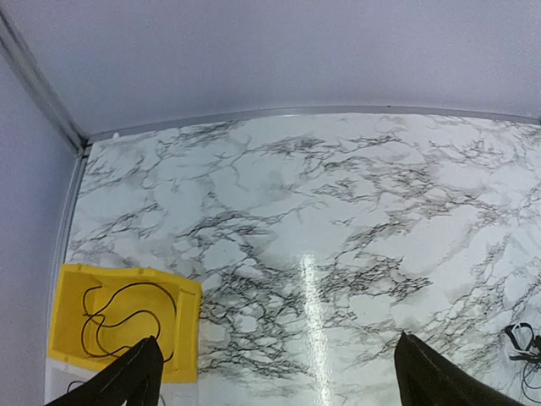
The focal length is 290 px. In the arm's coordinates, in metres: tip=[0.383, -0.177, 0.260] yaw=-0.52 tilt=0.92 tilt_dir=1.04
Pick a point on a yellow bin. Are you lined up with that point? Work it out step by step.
Yellow bin: at (153, 302)
Spot straight below the gripper: (277, 350)
Gap right in the image ≈ -0.161 m
Gap up in the image ≈ 0.053 m
Image right, in the arm's axes = (cos(yaw), sin(yaw)) = (cos(-0.52), sin(-0.52)) = (0.868, -0.497)
Image up, in the arm's axes = (-sin(yaw), cos(yaw)) = (0.497, 0.868)
Move = gap right × image right + gap up × image up = -0.161 × (0.868, -0.497) + 0.053 × (0.497, 0.868) = (-0.113, 0.126) m
Goal = tip + move = (0.383, -0.177) + (-0.113, 0.126) = (0.270, -0.051) m
Length of the move = √((-0.113)² + 0.126²) = 0.169 m
Lined up (within 0.02 m)? 0.169 ≥ 0.02, so no
